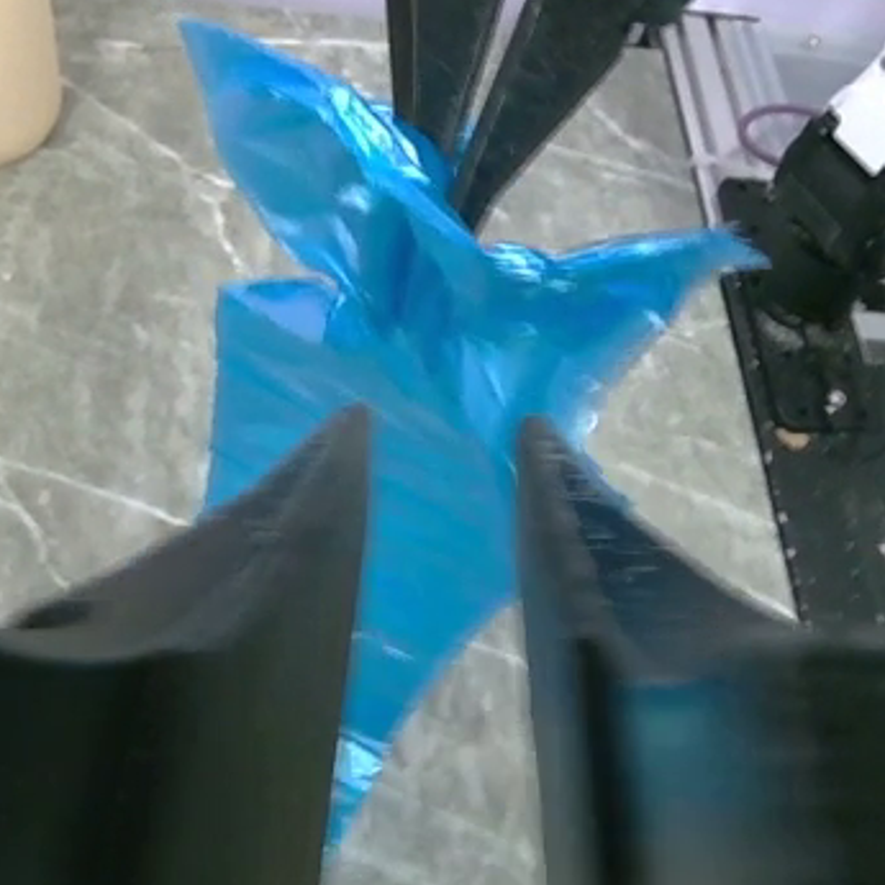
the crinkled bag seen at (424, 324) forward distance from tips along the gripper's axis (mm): 25
